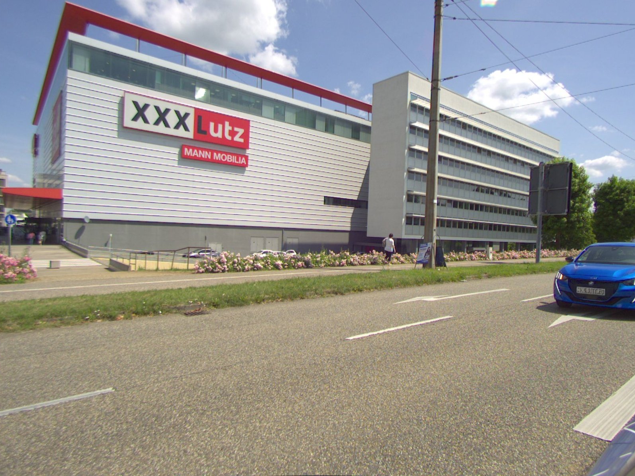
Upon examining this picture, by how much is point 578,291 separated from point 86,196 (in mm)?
52958

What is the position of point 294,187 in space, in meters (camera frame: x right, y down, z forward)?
(-3.98, -8.28, 67.56)

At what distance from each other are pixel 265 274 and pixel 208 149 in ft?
159

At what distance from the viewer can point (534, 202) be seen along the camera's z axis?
74.8ft

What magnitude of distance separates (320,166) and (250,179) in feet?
47.7

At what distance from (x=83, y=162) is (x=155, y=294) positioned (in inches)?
1892

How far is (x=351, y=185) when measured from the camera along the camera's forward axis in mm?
75850

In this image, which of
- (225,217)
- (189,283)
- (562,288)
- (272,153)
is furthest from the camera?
(272,153)

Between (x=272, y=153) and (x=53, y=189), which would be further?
(x=272, y=153)

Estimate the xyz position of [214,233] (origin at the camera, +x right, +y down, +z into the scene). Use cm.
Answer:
(-1539, -59, 5916)

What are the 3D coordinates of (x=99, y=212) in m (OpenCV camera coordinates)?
(-27.22, -3.08, 49.40)

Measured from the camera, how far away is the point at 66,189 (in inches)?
1858

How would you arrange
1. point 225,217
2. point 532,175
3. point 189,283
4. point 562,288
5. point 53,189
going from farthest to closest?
point 225,217 > point 53,189 > point 532,175 > point 189,283 > point 562,288

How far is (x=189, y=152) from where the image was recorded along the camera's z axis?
5574cm

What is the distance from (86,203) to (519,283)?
165 feet

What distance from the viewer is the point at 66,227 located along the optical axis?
4752 centimetres

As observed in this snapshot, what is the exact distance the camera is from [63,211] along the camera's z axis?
47.1 m

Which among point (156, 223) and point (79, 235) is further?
point (156, 223)

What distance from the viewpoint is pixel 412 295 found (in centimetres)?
1016

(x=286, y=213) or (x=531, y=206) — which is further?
(x=286, y=213)

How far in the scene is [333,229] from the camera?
7375 centimetres

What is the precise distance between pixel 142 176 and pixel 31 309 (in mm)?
50101

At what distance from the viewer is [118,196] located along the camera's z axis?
50652mm
